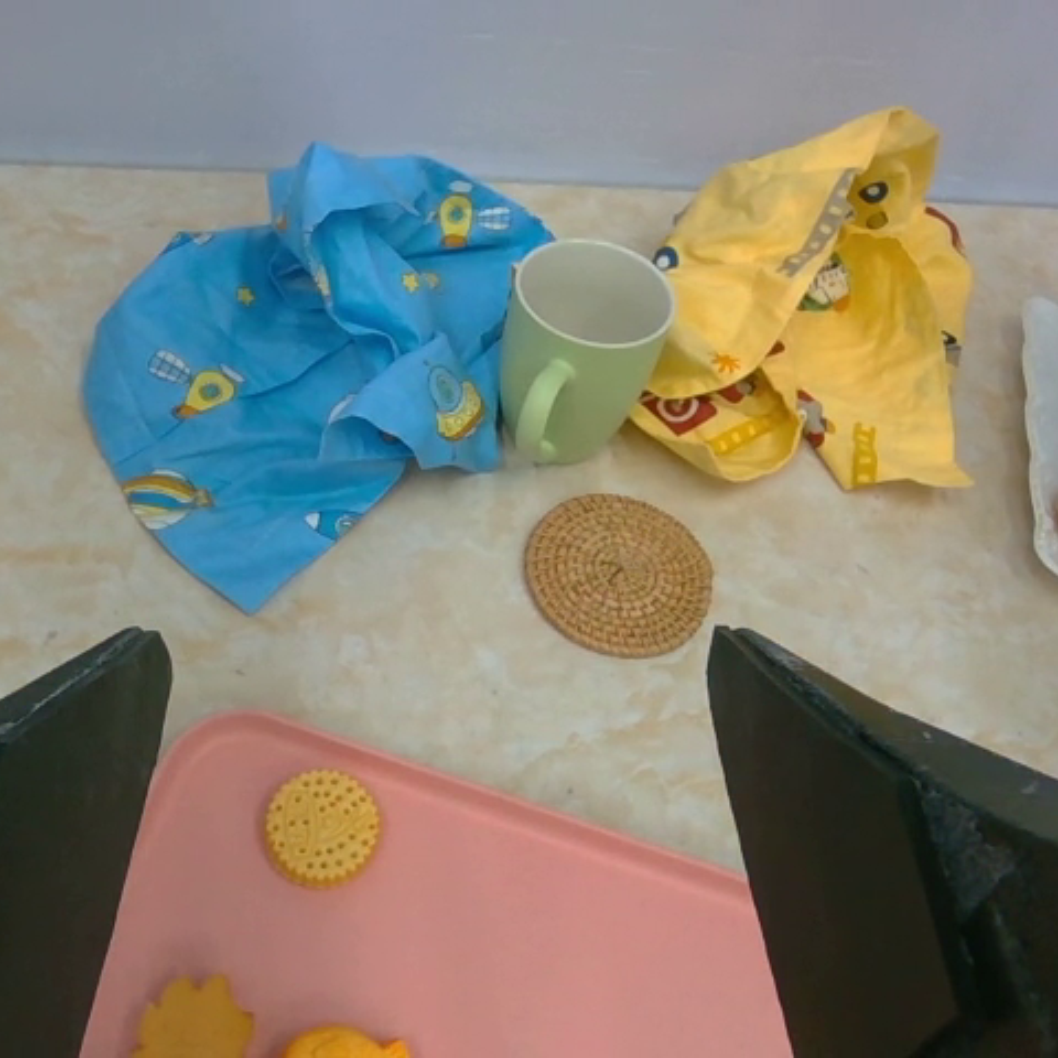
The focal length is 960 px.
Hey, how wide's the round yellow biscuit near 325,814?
47 millimetres
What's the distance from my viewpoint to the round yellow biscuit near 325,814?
394 millimetres
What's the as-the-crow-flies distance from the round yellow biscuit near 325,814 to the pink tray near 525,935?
95 millimetres
